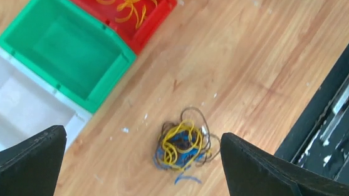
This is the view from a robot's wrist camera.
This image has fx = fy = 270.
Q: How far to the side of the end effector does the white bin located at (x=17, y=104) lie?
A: Left: 22.5 cm.
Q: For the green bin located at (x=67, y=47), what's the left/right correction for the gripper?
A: Left: 14.2 cm.
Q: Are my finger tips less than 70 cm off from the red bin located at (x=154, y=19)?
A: Yep.
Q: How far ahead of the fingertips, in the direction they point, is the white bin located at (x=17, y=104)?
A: 21.4 cm.
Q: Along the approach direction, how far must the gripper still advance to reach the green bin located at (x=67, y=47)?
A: 30.1 cm.
